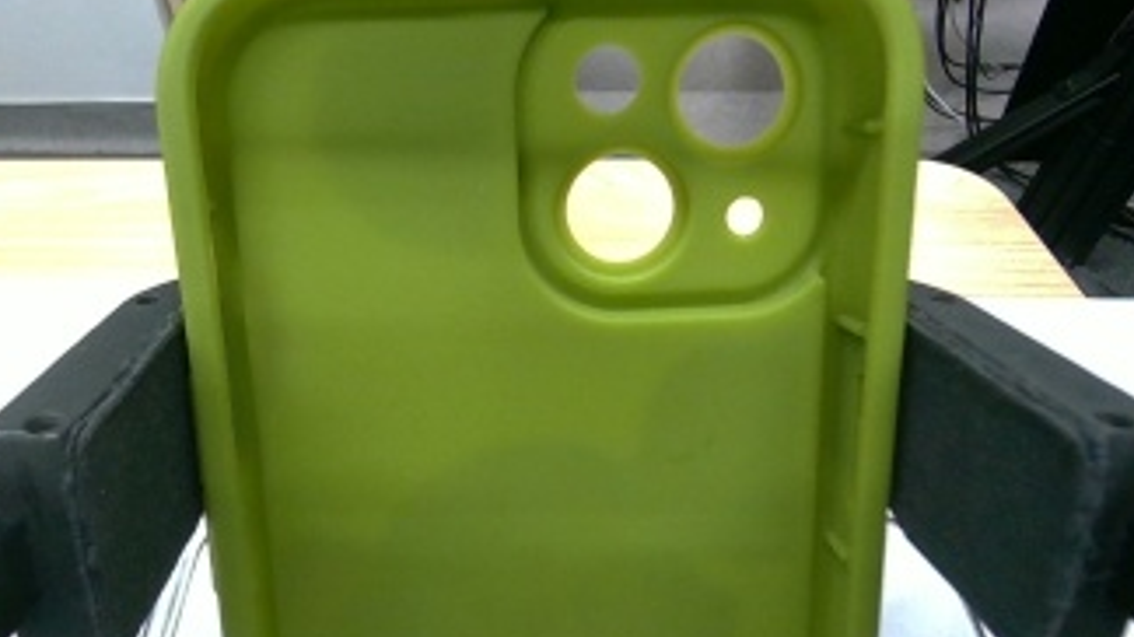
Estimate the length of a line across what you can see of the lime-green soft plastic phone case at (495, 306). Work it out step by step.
Physical size ≈ 7.4 cm
Edge pixels: (183, 306), (904, 306)
Size in pixels = 904 - 183 = 721 px
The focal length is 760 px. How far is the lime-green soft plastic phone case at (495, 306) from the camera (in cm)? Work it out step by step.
Distance from the camera = focal length · physical size / size in pixels = 760 · 7.4 / 721 = 7.8 cm
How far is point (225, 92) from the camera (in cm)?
8.0
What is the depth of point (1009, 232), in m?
0.27
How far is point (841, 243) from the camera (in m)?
0.08
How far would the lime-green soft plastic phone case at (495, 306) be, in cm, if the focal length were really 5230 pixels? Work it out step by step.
Distance from the camera = focal length · physical size / size in pixels = 5230 · 7.4 / 721 = 53.7 cm
